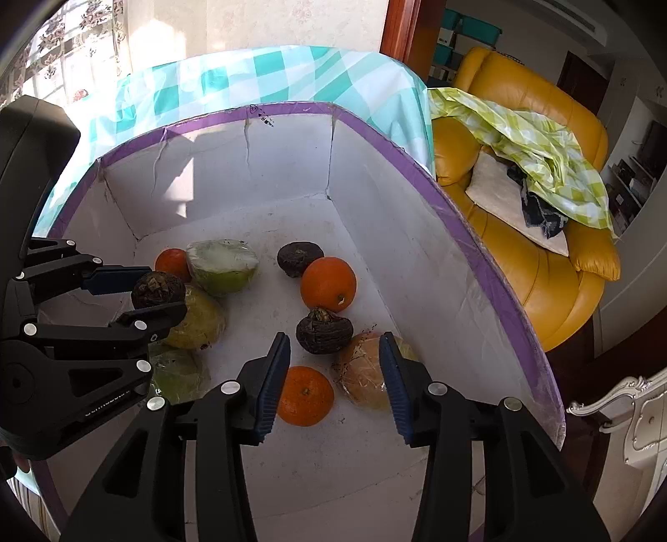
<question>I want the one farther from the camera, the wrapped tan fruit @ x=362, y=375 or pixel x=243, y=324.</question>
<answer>pixel x=243, y=324</answer>
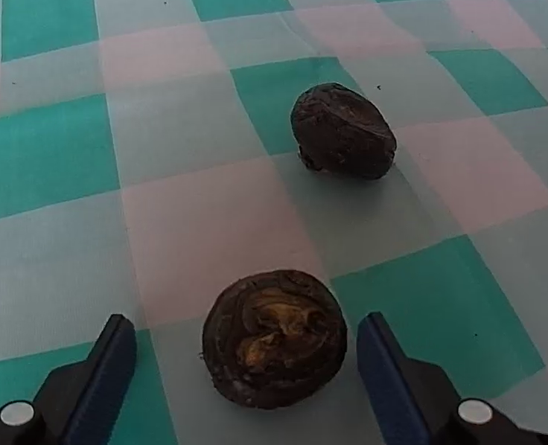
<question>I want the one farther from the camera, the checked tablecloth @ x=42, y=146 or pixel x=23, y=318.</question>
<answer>the checked tablecloth @ x=42, y=146</answer>
